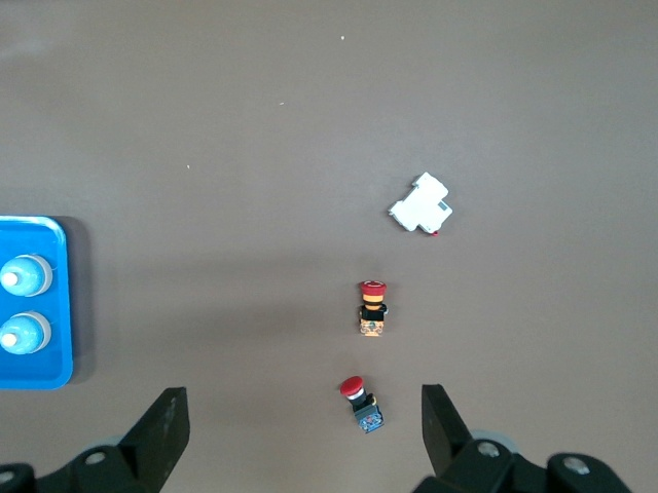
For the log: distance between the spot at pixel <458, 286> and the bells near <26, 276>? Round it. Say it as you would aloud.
sixty-four centimetres
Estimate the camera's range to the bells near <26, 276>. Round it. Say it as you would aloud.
fifty-seven centimetres
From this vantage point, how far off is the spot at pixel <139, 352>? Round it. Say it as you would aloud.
sixty-two centimetres
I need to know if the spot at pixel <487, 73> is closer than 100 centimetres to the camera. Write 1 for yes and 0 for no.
1
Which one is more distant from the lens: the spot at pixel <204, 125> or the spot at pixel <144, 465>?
the spot at pixel <204, 125>
